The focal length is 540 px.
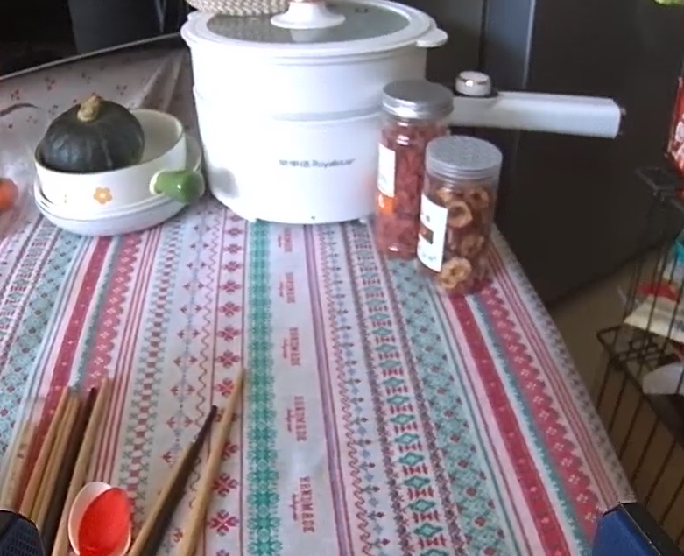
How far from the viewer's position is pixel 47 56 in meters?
0.692

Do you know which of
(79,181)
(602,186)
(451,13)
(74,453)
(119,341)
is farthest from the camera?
(602,186)

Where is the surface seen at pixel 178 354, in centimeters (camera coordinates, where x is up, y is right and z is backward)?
(-5.7, -12.3, -47.5)

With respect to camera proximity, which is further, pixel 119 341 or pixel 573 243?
pixel 573 243

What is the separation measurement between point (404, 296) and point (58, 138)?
355mm

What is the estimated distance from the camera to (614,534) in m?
0.094

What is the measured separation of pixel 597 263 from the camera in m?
1.042

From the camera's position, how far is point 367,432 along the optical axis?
0.417 metres

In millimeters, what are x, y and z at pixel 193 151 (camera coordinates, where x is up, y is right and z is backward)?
(126, -146, -626)

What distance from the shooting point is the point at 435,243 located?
0.516 meters

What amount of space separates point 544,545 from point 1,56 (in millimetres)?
730

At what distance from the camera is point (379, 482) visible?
38.2 cm

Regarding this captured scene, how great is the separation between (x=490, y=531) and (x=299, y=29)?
452 millimetres

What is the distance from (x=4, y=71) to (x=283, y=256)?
0.419m

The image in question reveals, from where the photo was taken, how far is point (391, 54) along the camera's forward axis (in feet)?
1.729

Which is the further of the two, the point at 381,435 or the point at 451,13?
the point at 451,13

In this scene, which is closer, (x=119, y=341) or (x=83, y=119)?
(x=119, y=341)

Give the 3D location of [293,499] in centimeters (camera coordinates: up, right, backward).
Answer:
(-13.1, -2.8, -37.0)

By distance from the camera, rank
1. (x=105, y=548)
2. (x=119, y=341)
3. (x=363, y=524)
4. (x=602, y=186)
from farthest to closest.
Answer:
(x=602, y=186) → (x=119, y=341) → (x=363, y=524) → (x=105, y=548)

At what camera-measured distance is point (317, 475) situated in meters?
0.386

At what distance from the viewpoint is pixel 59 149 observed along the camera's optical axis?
567 mm

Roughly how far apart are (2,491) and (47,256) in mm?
276

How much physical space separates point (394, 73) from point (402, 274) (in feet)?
0.574
